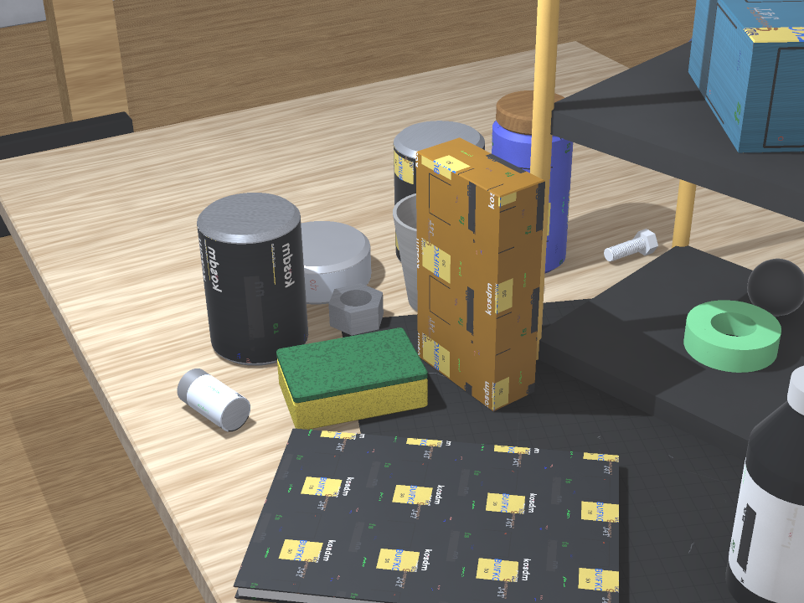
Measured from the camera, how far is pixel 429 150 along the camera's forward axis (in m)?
0.799

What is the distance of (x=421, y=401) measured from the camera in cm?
82.6

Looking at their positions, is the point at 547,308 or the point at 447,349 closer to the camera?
the point at 447,349

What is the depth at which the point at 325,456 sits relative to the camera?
2.531 ft

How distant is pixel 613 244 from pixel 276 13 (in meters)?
2.846

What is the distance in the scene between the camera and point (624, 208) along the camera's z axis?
3.568 ft

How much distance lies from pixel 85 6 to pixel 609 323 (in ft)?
6.008

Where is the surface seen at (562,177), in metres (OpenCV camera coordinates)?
(0.127, -0.099, 0.944)

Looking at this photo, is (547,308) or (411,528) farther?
(547,308)

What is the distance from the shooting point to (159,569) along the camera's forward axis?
1.639 metres

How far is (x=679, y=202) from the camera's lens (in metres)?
0.969

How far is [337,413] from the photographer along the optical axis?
81.0 centimetres

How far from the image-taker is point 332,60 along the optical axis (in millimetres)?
3329

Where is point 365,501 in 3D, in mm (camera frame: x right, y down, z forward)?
(-22, 123, 734)

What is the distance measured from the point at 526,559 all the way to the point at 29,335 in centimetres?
164.0

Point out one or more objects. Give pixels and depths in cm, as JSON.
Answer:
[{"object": "sponge", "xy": [352, 378], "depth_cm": 81.0}]

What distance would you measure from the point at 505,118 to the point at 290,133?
0.379 metres
